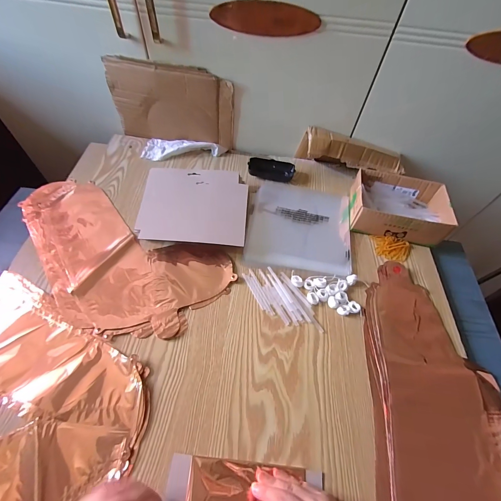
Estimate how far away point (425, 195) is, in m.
0.543
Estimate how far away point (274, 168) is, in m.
0.641
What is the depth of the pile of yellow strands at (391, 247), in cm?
54.1
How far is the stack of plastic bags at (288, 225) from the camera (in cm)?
56.5
